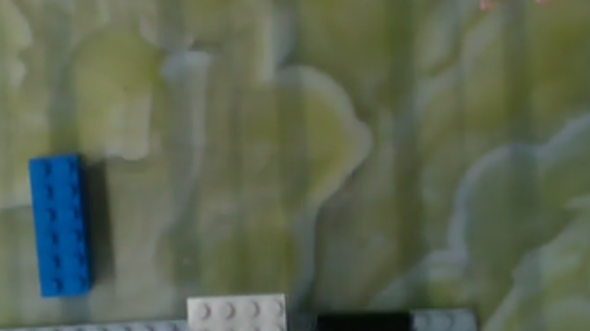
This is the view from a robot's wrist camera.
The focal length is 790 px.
What's the distance from my viewpoint to the blue brick? Use a full sentence. Looking through the camera, the blue brick is about 26.8 centimeters away.
Let's figure out how wide the blue brick is. Use a full sentence. The true width of the blue brick is 1.6 centimeters.
I'd like the real length of the blue brick, please. Use a full sentence. Measured along its longest side, the blue brick is about 4.6 centimeters.
